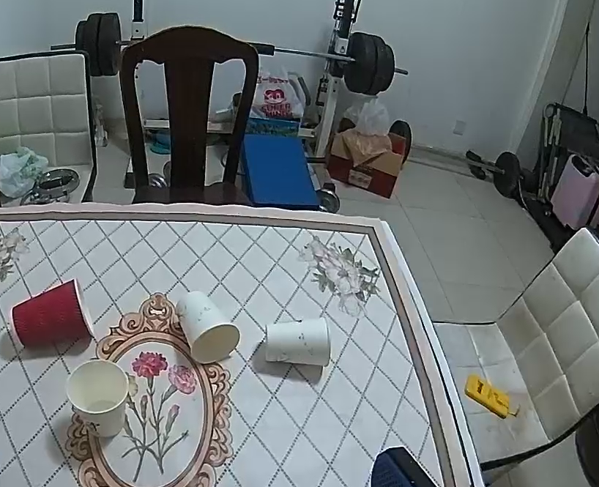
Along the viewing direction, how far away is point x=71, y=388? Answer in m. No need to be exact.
around 0.45 m
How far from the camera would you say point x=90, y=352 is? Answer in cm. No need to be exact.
around 58 cm
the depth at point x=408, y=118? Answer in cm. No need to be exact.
around 284 cm
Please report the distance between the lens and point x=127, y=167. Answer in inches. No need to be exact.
around 87 in
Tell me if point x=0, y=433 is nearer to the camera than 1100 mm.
yep
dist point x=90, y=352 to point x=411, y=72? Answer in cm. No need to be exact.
around 259 cm
